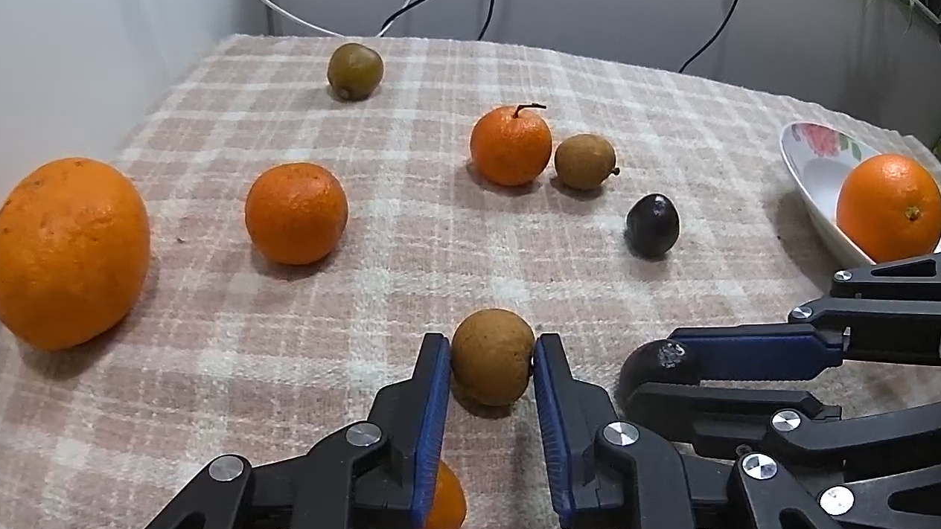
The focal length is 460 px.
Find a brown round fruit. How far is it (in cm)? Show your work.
Position in the image: (494, 341)
Opposite edges: (483, 404), (497, 309)
Size in pixels = √((497 − 483)² + (404 − 309)²) = 96 px
Actual size ≈ 2.7 cm
Distance = focal length × actual size ÷ size in pixels = 460 × 2.7 ÷ 96 = 12.9 cm
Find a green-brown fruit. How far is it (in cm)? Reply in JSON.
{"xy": [353, 69], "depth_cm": 23.6}
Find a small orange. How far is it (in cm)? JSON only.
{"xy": [296, 207], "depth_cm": 14.3}
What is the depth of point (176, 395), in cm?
10.9
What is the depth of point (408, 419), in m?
0.085
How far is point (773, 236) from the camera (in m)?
0.209
